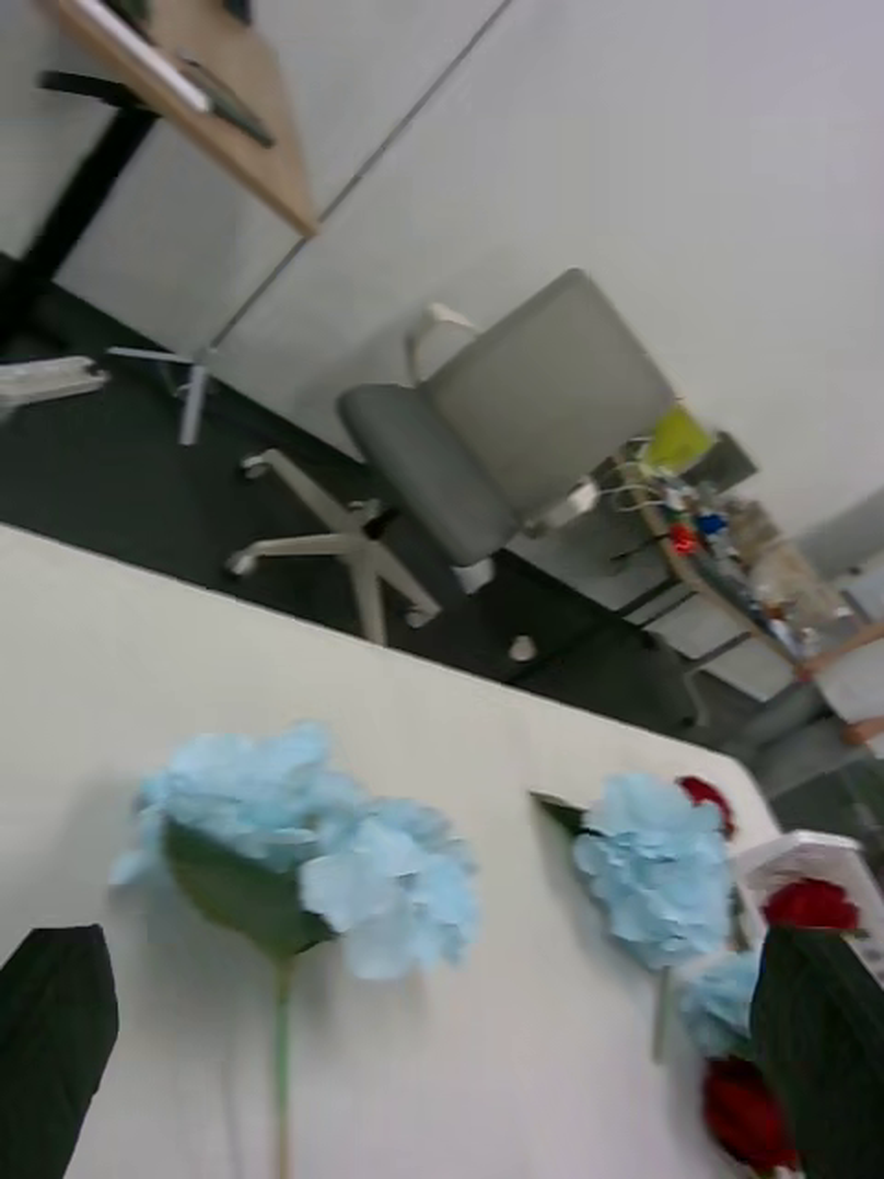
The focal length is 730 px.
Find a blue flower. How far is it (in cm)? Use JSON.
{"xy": [662, 874], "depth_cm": 58.5}
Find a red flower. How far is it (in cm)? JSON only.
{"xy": [737, 1108], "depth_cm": 53.9}
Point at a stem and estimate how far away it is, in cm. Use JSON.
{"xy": [284, 971], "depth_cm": 32.9}
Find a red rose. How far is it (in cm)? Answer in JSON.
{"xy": [800, 903], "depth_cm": 84.9}
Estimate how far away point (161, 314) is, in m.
1.830
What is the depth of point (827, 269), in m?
2.253
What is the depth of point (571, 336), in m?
1.784
